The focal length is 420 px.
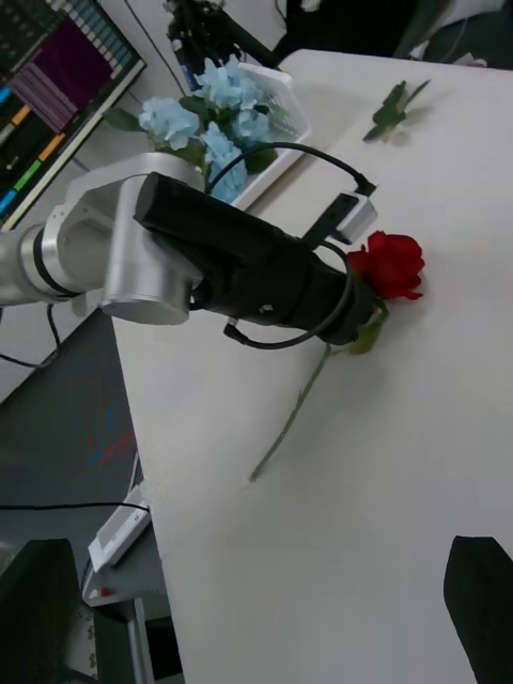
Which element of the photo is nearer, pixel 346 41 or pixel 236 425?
pixel 236 425

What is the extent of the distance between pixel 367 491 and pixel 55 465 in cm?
218.0

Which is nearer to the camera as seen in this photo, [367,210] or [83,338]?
[367,210]

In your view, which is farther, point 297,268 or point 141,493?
point 141,493

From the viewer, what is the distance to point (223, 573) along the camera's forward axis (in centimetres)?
43.4

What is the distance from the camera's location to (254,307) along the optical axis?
35.3 cm

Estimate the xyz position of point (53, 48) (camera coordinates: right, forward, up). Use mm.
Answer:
(-820, 1728, 1228)

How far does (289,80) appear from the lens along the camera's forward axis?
0.670 metres

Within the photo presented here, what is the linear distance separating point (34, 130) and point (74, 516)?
66.00 inches

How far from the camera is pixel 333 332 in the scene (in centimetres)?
39.8

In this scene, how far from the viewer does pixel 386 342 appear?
0.450 metres

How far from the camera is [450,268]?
447mm

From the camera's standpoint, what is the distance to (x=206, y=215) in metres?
0.296

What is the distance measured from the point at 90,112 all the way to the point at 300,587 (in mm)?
2068

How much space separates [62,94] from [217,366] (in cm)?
176.9

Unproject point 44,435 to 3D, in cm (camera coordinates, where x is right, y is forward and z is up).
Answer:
(-119.1, 240.6, -53.1)

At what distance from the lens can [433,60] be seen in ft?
6.489
